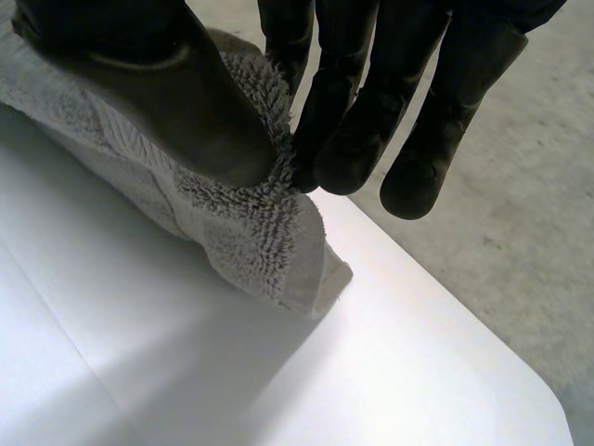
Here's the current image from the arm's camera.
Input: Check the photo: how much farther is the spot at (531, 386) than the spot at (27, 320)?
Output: How much farther the spot at (531, 386) is than the spot at (27, 320) from the camera: 33.4 centimeters.
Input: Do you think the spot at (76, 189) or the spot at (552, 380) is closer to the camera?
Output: Of the spot at (552, 380) and the spot at (76, 189), the one nearer the lens is the spot at (76, 189).
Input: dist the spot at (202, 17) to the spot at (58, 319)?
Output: From the spot at (202, 17) to the spot at (58, 319) it is 75.8 centimeters.
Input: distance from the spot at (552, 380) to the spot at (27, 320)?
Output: Between the spot at (552, 380) and the spot at (27, 320), the distance is 70.4 centimeters.
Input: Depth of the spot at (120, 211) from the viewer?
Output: The depth of the spot at (120, 211) is 28.8 centimeters.
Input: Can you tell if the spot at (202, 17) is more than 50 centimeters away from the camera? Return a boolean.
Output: true
